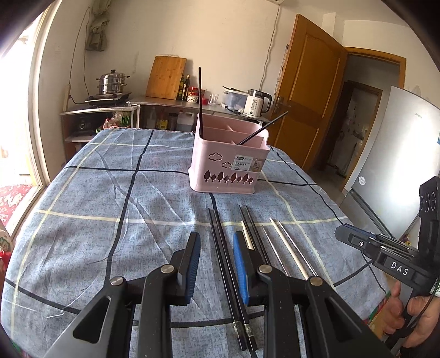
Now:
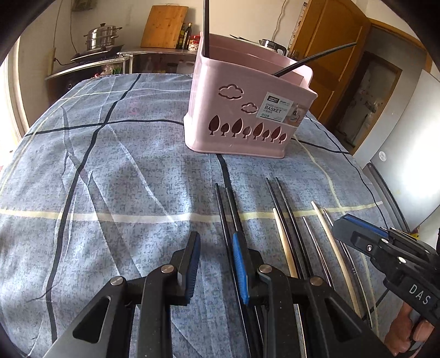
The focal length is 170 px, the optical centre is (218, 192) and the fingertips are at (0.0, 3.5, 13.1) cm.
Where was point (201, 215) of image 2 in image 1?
[200, 222]
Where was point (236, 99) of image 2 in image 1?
[218, 160]
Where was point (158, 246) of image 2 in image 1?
[178, 234]
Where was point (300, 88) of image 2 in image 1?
[256, 149]
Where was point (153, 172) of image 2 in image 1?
[173, 201]
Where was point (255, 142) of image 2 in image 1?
[232, 184]
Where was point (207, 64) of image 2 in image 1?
[202, 142]
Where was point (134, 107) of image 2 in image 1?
[155, 160]
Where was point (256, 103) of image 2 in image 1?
[230, 161]
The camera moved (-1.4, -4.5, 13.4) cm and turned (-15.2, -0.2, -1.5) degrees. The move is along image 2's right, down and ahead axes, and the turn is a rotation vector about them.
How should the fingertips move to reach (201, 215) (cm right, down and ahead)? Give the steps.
In image 1: (200, 222)
Lens distortion: small
With the camera's turn undone = (200, 222) rotated by (15.2, 0.2, 1.5) degrees = (201, 176)
Shift in y = 176 - 215 = -39 px
Pixels from centre = 176 - 192 = -16 px
Depth = (focal length * move down - pixels from centre * move ahead) / shift = (170 * (-4.5) - (-16) * 13.4) / (-39) = (-765 - (-214.4)) / (-39) = -550.6 / (-39) = 14.1 cm
Right of the camera = (x - centre x) * depth / focal length = (201 - 218) * 14.1 / 170 = -1.4 cm
Down from the camera = (y - centre y) * depth / focal length = (215 - 192) * 14.1 / 170 = 1.9 cm
From the fingertips = (right, down, depth) - fingertips = (-1.4, 1.9, 14.1) - (0.0, 3.5, 13.1) = (-1.4, -1.6, 1.0) cm
Would closing now pinch that exact spot? maybe
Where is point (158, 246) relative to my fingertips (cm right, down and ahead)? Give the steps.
In image 1: (178, 234)
Lens distortion: small
With the camera's turn undone = (178, 234) rotated by (15.2, 0.2, 1.5) degrees = (179, 187)
Shift in y = 187 - 246 = -59 px
Pixels from centre = 187 - 192 = -5 px
Depth = (focal length * move down - pixels from centre * move ahead) / shift = (170 * (-4.5) - (-5) * 13.4) / (-59) = (-765 - (-67)) / (-59) = -698 / (-59) = 11.8 cm
Right of the camera ≈ -4.5 cm
Down from the camera ≈ 4.0 cm
From the fingertips = (right, down, depth) - fingertips = (-4.5, 4.0, 11.8) - (0.0, 3.5, 13.1) = (-4.5, 0.5, -1.3) cm
Would closing now pinch that exact spot? maybe
